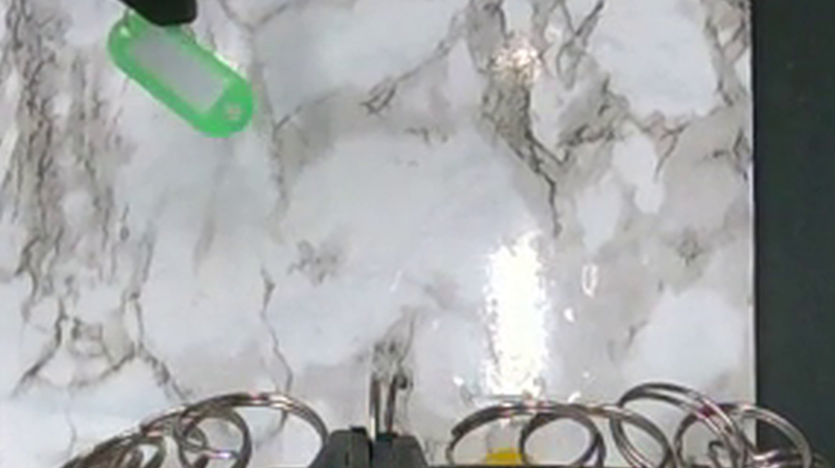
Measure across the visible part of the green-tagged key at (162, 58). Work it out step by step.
Real span ~ 4.8 cm
Edge pixels: (117, 23), (247, 123)
Span in the image = sqrt((247 - 117)**2 + (123 - 23)**2) = 164 px
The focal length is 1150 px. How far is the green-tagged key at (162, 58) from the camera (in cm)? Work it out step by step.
Depth = focal length * real span / span in the image = 1150 * 4.8 / 164 = 33.7 cm
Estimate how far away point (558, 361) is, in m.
0.36
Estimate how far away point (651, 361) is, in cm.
34.9
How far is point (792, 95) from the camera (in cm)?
36.1
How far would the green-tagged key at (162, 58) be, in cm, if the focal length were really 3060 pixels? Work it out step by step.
Depth = focal length * real span / span in the image = 3060 * 4.8 / 164 = 89.6 cm
